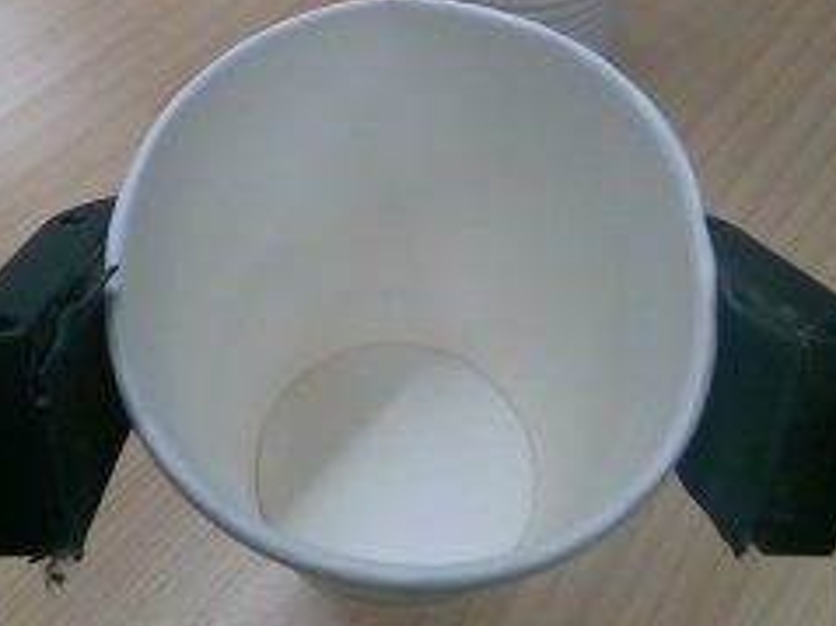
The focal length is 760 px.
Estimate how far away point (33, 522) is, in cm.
7.8
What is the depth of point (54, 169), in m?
0.271
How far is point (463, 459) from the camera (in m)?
0.139
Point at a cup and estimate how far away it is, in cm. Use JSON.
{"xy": [411, 253], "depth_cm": 14.3}
